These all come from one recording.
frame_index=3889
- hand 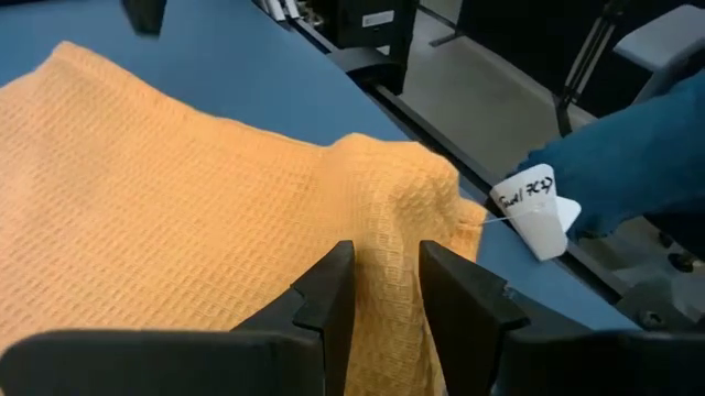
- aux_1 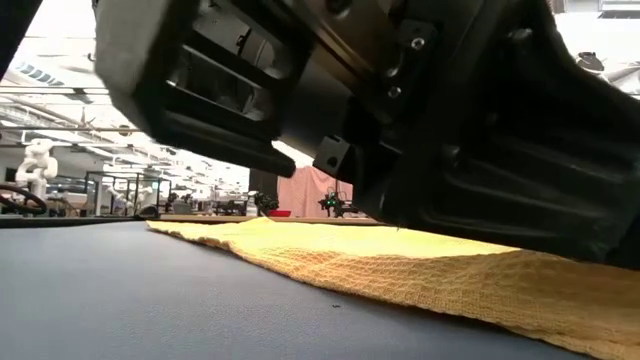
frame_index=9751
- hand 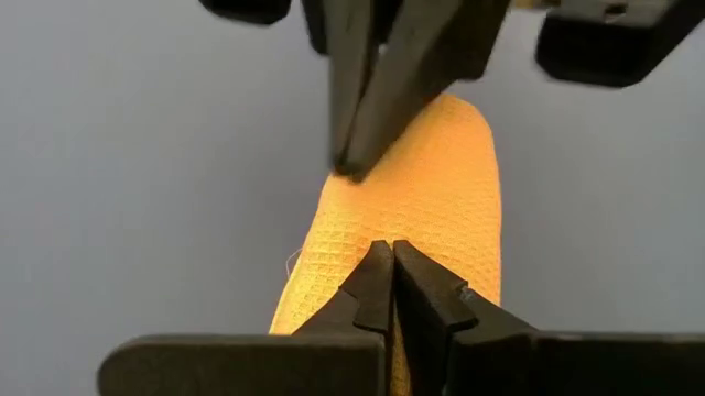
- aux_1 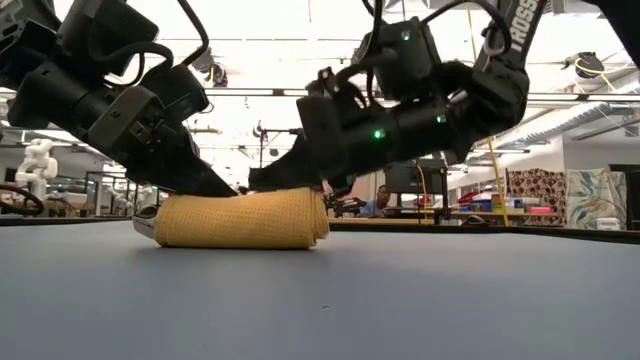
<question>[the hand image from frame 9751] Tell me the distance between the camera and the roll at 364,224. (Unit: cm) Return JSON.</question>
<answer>{"answer_cm": 10.9}</answer>
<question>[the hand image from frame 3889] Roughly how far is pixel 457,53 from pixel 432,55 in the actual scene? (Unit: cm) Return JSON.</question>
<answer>{"answer_cm": 16.0}</answer>
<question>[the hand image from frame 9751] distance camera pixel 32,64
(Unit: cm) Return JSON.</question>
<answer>{"answer_cm": 23.0}</answer>
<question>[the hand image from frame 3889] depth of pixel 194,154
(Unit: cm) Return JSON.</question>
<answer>{"answer_cm": 15.5}</answer>
